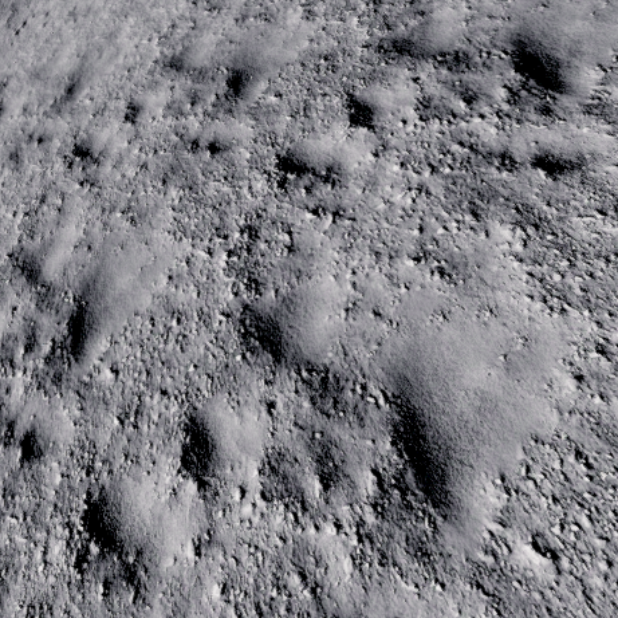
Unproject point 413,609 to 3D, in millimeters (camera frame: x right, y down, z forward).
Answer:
(672, 1906, 2714)

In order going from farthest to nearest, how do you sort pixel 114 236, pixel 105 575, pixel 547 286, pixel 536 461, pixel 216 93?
pixel 216 93 > pixel 114 236 > pixel 105 575 > pixel 547 286 > pixel 536 461

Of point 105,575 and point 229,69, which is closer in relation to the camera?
point 105,575

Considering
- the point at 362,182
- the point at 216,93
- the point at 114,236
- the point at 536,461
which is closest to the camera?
the point at 536,461

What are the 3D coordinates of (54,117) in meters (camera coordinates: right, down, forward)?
(-4.65, -3.53, 8.14)

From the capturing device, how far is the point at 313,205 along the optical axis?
4.68 meters

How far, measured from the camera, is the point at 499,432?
2979 mm

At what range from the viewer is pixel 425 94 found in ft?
15.9

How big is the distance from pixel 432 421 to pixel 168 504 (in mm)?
2304

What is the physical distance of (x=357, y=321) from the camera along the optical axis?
3820 mm

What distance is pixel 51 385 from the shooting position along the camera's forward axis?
488 centimetres

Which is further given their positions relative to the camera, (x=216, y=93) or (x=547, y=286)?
(x=216, y=93)

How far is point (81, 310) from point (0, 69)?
883 centimetres

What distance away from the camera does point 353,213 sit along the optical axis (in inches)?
174

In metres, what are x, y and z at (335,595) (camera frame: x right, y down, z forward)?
(0.19, 1.94, 2.92)

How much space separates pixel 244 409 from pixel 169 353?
3.74 feet

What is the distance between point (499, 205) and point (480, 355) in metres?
1.48

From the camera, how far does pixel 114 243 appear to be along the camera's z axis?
566cm

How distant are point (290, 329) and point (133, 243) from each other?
106 inches

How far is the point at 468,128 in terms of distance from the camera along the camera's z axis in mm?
4373

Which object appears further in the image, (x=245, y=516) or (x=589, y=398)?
(x=245, y=516)

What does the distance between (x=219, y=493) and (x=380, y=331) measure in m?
1.88

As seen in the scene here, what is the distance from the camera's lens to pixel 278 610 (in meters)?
3.01
